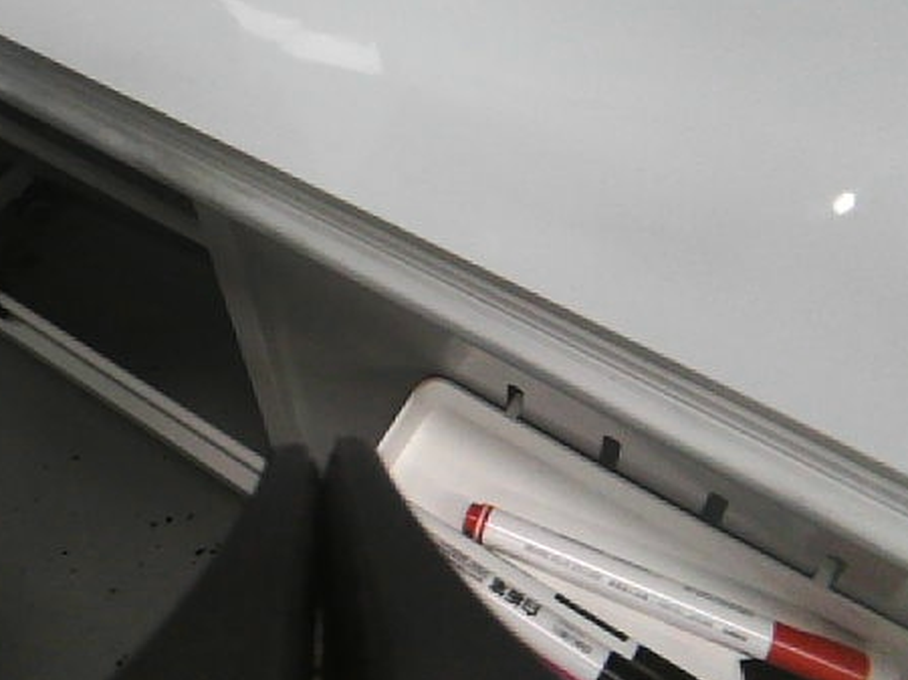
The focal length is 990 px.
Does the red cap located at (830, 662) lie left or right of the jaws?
right

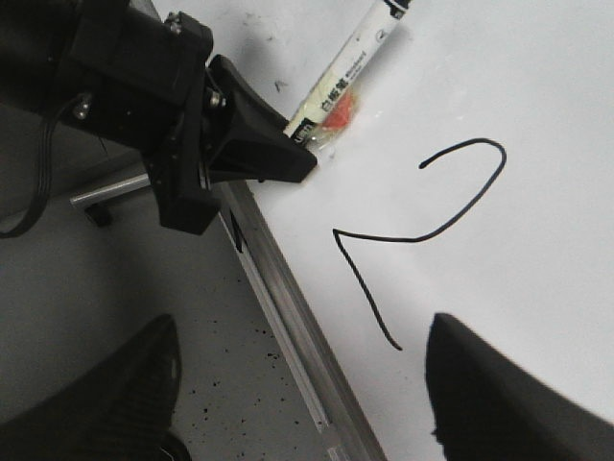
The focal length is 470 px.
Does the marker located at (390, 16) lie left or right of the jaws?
right

